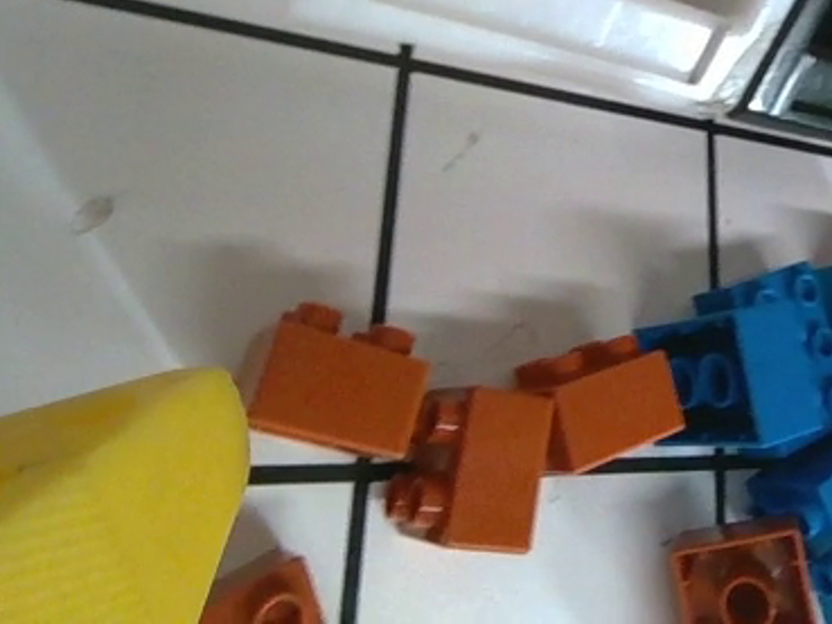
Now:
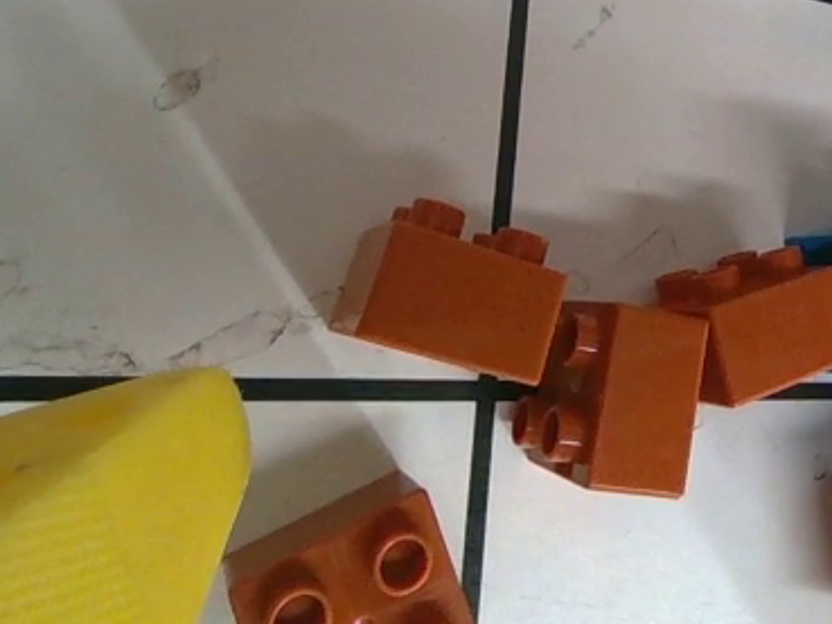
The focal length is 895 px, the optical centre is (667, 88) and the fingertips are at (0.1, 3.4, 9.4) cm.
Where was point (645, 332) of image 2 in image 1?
[498, 410]
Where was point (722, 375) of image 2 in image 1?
[565, 445]
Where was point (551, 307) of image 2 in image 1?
[415, 391]
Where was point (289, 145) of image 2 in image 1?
[189, 261]
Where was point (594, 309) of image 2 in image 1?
[456, 393]
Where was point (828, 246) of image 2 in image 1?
[665, 334]
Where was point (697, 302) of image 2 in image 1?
[546, 385]
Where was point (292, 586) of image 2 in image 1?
out of view
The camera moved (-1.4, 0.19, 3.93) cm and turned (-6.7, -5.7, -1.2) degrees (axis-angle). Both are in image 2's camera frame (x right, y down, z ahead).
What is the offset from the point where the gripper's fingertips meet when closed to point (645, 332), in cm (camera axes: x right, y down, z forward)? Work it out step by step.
In image 1: (498, 410)
Lens distortion: small
Without the rotation = (498, 410) rotated by (6.7, 5.7, 1.2) degrees = (588, 290)
Disparity in x = 588 - 645 = -57 px
Pixels from centre = 588 - 667 = -79 px
Depth = (focal length · move right - pixels from centre · move ahead) / disparity = (895 · (-1.4) - (-79) · 3.93) / (-57) = (-1253 - (-310.47)) / (-57) = -942.53 / (-57) = 16.5 cm
Right of the camera = (x - centre x) · depth / focal length = (645 - 667) · 16.5 / 895 = -0.4 cm
Down from the camera = (y - centre y) · depth / focal length = (332 - 88) · 16.5 / 895 = 4.5 cm
Offset = (right, down, depth) - fingertips = (-0.4, 4.5, 16.5) - (0.1, 3.4, 9.4) = (-0.5, 1.1, 7.1) cm
Would the fingertips close on that exact spot? no
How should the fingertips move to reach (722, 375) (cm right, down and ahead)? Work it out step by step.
In image 1: (565, 445)
Lens distortion: small
Without the rotation = (565, 445) rotated by (6.7, 5.7, 1.2) degrees = (651, 325)
Disparity in x = 651 - 722 = -71 px
Pixels from centre = 651 - 667 = -16 px
Depth = (focal length · move right - pixels from centre · move ahead) / disparity = (895 · (-1.4) - (-16) · 3.93) / (-71) = (-1253 - (-62.88)) / (-71) = -1190.12 / (-71) = 16.8 cm
Right of the camera = (x - centre x) · depth / focal length = (722 - 667) · 16.8 / 895 = 1.0 cm
Down from the camera = (y - centre y) · depth / focal length = (375 - 88) · 16.8 / 895 = 5.4 cm
Offset = (right, down, depth) - fingertips = (1.0, 5.4, 16.8) - (0.1, 3.4, 9.4) = (0.9, 2.0, 7.4) cm
Would the fingertips close on that exact spot? no
